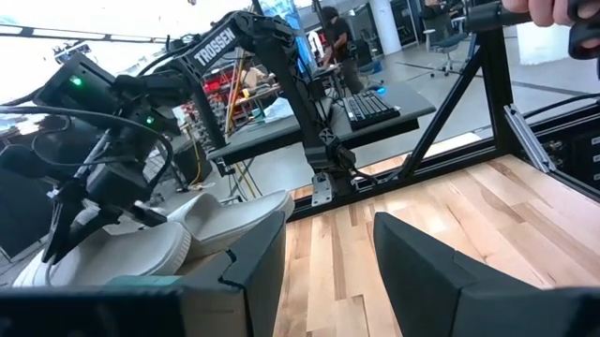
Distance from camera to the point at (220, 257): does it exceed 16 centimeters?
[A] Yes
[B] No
B
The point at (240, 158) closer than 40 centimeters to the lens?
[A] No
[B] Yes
A
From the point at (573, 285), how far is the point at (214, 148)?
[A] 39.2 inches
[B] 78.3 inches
A
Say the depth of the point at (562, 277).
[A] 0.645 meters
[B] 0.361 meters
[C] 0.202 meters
B
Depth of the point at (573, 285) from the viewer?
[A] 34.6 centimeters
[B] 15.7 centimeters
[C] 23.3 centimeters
A
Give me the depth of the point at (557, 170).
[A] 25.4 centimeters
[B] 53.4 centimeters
B
